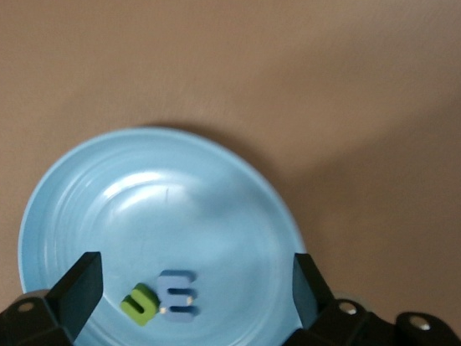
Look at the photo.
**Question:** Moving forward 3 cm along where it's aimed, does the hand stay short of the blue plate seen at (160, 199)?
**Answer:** Yep.

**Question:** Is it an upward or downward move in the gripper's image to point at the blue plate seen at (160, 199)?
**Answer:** Up.

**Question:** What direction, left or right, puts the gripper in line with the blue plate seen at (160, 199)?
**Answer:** Left.

